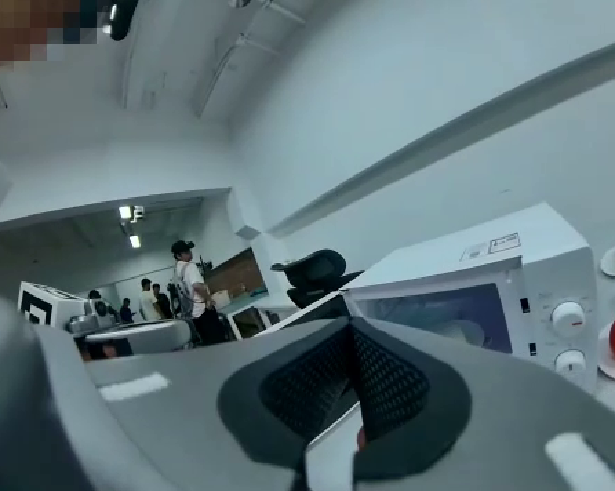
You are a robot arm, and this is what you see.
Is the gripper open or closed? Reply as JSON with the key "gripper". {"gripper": "closed"}
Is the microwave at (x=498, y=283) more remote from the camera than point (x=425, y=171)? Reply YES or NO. NO.
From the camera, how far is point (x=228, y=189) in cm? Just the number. 258.7
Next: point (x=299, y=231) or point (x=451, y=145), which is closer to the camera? point (x=451, y=145)
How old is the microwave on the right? Can't tell from the photo.
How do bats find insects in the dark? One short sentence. Many bats find insects by making calls and listening for the echoes.
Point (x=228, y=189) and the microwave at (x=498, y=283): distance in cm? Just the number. 279.8
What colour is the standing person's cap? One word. Black
